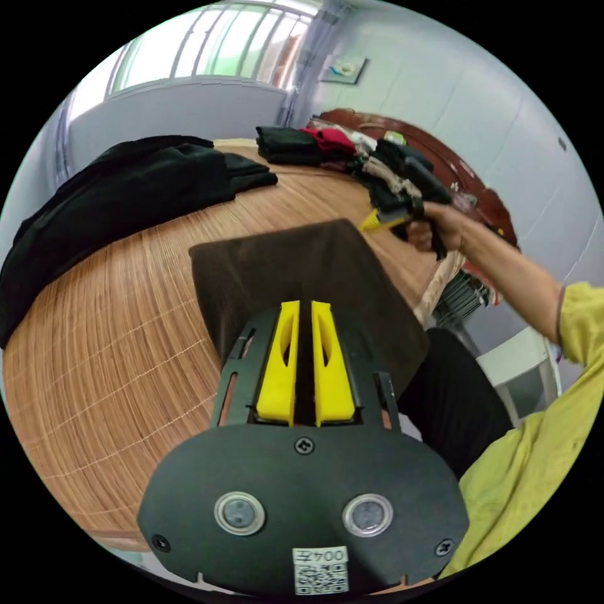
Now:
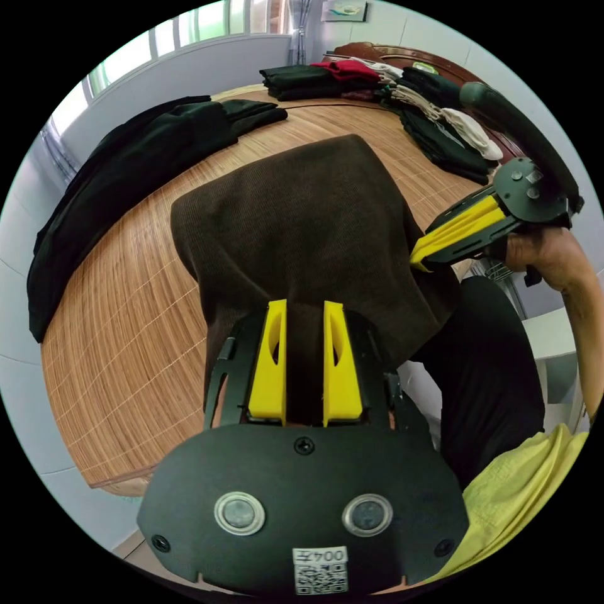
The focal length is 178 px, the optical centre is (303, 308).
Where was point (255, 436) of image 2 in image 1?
on the gripper
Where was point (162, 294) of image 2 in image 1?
[159, 344]
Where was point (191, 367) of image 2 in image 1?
[197, 425]
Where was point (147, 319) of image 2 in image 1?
[139, 370]
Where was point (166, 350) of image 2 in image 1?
[164, 406]
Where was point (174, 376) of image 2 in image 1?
[176, 435]
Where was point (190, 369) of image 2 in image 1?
[196, 428]
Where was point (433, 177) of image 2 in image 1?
[395, 248]
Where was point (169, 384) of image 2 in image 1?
[170, 444]
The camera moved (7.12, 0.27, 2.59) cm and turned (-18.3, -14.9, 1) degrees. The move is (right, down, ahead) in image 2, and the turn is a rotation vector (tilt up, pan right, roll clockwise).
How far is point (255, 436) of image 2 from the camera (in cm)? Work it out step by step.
Same point in image 1: it moves with the camera, so can't triangulate
Estimated depth ~ 4.8 cm
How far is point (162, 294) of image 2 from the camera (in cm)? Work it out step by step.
Same point in image 1: (159, 344)
Lens distortion: too large to triangulate
Estimated depth ~ 21.8 cm
